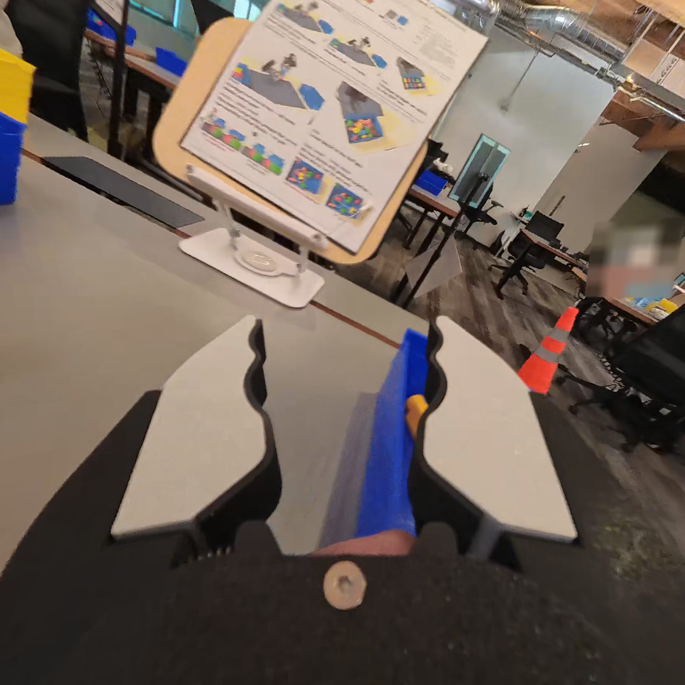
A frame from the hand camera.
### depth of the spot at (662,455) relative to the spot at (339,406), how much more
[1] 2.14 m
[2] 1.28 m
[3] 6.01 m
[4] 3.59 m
[1] 2.14 m

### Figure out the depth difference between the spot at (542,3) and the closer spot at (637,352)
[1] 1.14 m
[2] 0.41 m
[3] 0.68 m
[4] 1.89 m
[4] 1.89 m

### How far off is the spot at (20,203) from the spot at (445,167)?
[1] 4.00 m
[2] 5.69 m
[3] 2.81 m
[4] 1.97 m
[1] 4.00 m

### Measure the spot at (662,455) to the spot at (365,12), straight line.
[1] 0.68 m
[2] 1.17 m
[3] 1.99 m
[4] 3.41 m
[4] 3.41 m

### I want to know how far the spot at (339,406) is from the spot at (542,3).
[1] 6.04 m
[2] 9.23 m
[1] 6.04 m

